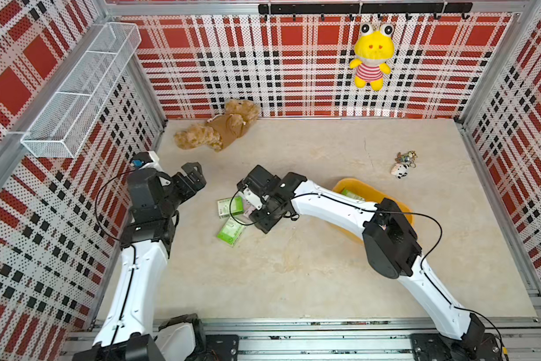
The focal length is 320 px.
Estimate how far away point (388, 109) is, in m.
1.270
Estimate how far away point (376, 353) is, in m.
0.768
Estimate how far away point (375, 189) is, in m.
0.969
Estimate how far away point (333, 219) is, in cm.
63.8
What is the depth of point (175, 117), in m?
1.279
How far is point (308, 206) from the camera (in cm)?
66.6
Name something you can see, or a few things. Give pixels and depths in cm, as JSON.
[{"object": "brown teddy bear", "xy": [238, 116], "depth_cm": 106.9}]
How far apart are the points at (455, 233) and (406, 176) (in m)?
0.226
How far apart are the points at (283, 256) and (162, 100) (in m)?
0.747
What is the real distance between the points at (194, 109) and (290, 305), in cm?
81.1
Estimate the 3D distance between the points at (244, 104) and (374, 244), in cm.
75.7
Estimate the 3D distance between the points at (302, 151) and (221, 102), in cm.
37.1
